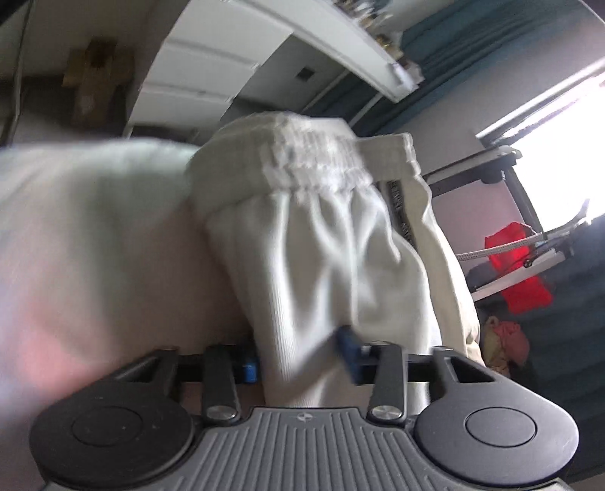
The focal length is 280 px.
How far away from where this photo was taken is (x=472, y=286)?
0.933 m

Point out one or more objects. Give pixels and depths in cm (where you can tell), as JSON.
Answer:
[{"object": "cardboard box", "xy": [95, 76], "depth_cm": 61.6}, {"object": "white folded garment", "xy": [321, 246]}, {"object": "bright window", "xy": [559, 151]}, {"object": "pale bedsheet", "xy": [95, 227], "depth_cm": 10.6}]

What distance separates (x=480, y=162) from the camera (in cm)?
68.1

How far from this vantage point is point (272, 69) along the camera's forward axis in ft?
4.019

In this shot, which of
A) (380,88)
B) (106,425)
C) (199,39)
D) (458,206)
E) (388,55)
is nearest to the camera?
(106,425)

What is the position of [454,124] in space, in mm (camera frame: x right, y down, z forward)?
(852, -770, 1305)

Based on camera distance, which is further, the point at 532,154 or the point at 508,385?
the point at 532,154

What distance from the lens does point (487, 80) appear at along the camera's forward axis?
1098 millimetres

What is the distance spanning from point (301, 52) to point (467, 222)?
126.5cm

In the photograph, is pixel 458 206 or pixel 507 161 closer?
pixel 507 161

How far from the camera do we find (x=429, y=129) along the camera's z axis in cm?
138.9

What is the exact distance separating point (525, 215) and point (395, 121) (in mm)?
900

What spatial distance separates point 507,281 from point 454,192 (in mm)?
720

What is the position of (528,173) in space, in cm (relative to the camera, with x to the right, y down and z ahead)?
(127.1, -49.4, 116.7)

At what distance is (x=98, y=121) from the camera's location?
75.1 centimetres

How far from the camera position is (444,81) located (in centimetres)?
119.1

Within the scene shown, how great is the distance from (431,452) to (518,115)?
5.945 feet

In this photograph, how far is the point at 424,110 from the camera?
1364 mm
